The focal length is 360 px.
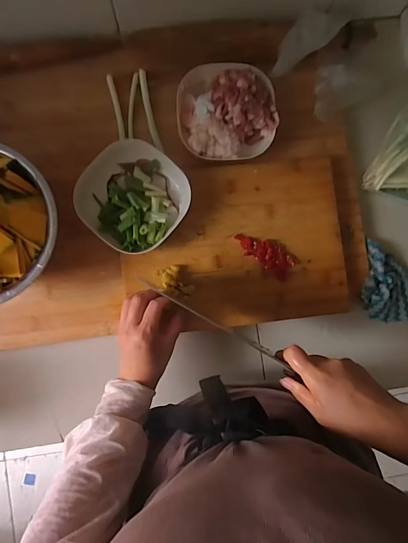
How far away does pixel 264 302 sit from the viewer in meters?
0.534

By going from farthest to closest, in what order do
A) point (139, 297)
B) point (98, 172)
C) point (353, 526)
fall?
1. point (98, 172)
2. point (139, 297)
3. point (353, 526)

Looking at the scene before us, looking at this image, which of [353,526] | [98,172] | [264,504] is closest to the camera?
[353,526]

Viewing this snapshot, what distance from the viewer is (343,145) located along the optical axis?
1.850 feet

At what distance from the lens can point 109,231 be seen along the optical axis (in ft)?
1.668

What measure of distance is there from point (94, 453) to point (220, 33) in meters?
0.615

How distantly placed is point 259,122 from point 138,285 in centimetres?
29.3

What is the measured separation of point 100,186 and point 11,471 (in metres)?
1.244

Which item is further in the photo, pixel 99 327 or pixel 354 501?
pixel 99 327

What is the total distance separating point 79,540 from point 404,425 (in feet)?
1.039

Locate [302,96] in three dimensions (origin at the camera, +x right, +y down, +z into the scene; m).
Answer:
(0.150, -0.268, 0.556)

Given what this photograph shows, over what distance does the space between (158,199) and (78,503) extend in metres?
0.371

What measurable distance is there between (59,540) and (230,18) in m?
0.700

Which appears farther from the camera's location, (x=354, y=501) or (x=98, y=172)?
(x=98, y=172)

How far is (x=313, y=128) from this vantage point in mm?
568

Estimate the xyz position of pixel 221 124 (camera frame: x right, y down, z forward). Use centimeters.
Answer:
(2.6, -21.5, 53.1)

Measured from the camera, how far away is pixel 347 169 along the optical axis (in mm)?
553

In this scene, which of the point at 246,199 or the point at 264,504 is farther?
the point at 246,199

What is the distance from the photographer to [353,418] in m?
0.355

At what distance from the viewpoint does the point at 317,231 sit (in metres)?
0.539

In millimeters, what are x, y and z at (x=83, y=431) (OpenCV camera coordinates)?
(-138, 184, 417)

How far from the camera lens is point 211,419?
0.426m

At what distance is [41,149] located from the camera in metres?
0.559
